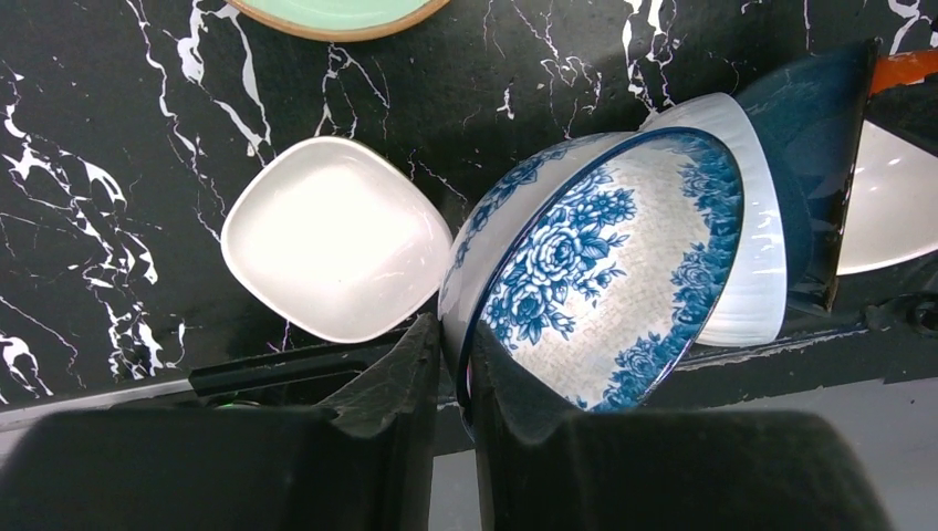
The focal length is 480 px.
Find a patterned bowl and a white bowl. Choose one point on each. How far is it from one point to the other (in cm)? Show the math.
Patterned bowl: at (594, 298), depth ≈ 18.9 cm
White bowl: at (336, 238), depth ≈ 27.5 cm
Offset across the image ≈ 12.7 cm
Depth offset = 27.5 - 18.9 = 8.6 cm
Total distance = sqrt(offset across the image^2 + depth offset^2) = sqrt(12.7^2 + 8.6^2) = 15.3 cm
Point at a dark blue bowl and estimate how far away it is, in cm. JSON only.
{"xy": [802, 104], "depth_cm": 18.3}
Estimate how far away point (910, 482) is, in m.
0.453
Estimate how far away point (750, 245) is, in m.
0.178
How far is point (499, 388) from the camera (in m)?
0.089
